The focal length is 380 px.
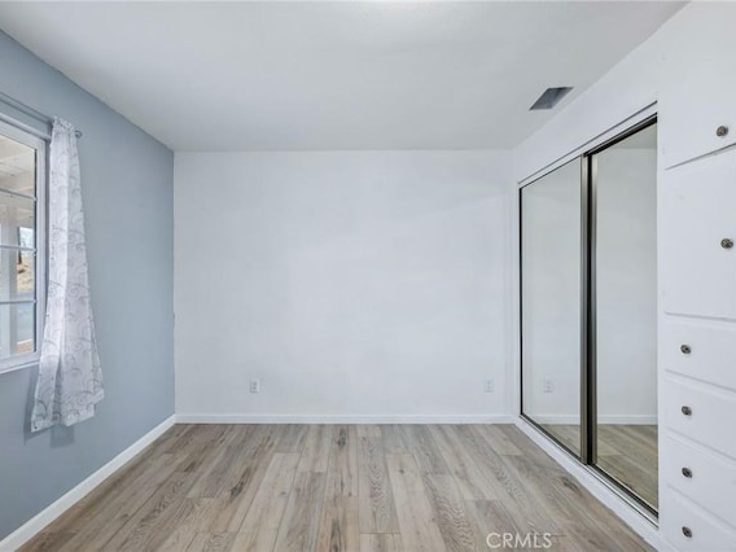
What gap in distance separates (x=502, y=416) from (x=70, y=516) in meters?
3.35

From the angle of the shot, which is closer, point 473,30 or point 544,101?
point 473,30

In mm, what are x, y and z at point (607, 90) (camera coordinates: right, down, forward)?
(1410, -1102, 2302)

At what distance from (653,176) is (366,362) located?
2930 mm

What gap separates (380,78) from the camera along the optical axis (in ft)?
7.47

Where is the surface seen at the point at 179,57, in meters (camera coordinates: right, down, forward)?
(-1.03, -1.19, 2.00)

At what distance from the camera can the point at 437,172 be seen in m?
3.63

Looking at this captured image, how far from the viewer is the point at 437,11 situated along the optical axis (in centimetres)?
171

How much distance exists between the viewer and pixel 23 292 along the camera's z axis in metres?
1.95

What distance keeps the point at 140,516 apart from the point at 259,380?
1.53 metres

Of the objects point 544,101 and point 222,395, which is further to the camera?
point 222,395

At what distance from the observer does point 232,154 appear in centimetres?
357

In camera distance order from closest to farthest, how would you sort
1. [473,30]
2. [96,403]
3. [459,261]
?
[473,30], [96,403], [459,261]

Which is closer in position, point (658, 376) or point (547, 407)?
point (658, 376)

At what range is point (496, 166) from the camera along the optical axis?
366 centimetres

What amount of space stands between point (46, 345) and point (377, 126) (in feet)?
8.62

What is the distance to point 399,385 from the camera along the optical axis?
11.8 feet

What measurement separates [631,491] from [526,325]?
153 centimetres

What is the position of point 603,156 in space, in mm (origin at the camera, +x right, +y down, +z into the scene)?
(1902, -974, 3156)

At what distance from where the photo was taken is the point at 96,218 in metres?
2.43

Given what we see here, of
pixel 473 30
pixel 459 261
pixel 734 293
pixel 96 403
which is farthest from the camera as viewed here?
pixel 459 261

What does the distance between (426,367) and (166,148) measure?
10.5 feet

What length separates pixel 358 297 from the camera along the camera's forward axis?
3605mm
